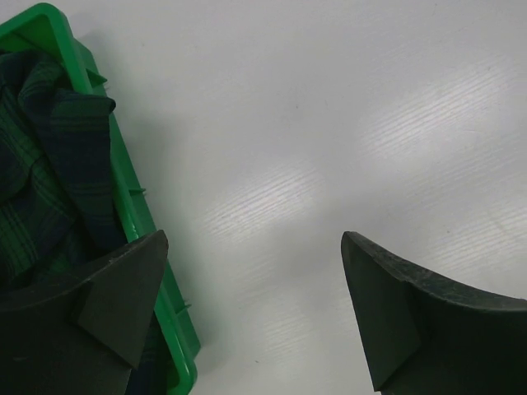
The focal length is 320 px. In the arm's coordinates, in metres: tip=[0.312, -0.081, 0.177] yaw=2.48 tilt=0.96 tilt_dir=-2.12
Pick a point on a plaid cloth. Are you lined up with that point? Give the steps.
Plaid cloth: at (59, 224)
Where the gripper would land, going straight down: (286, 228)
Error right in the picture ~ -0.180 m
Error up in the picture ~ 0.005 m
Picture right, in the arm's axes = (cos(yaw), sin(yaw)) = (cos(2.48), sin(2.48)) = (-0.789, 0.614)
Picture up, in the arm's axes = (-sin(yaw), cos(yaw)) = (-0.614, -0.789)
Move = error right * picture right + error up * picture up = -0.180 * (-0.789, 0.614) + 0.005 * (-0.614, -0.789) = (0.139, -0.114) m
Target = tip + move = (0.312, -0.081) + (0.139, -0.114) = (0.451, -0.195) m
Length of the move = sqrt(0.139**2 + (-0.114)**2) = 0.180 m
Lined up (within 0.02 m)? 0.180 >= 0.02, so no
